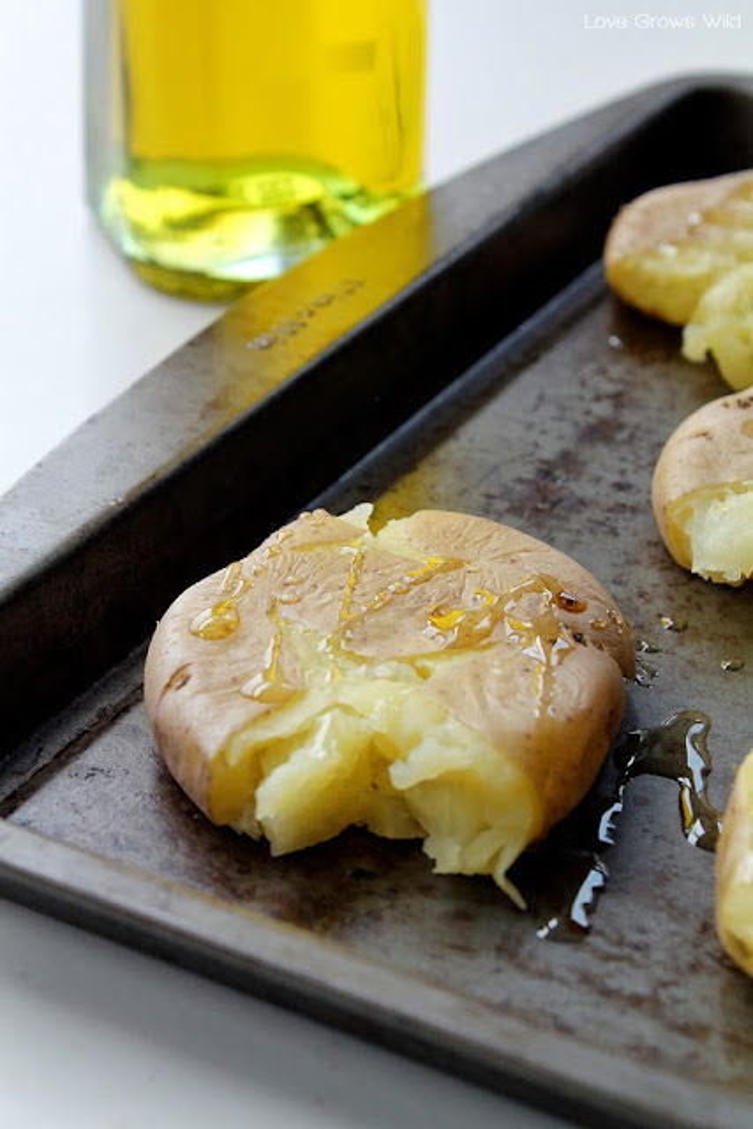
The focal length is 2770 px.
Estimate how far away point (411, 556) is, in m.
0.438
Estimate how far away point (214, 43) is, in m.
0.528
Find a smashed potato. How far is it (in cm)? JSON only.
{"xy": [392, 687], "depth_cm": 40.6}
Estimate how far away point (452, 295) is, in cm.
53.5
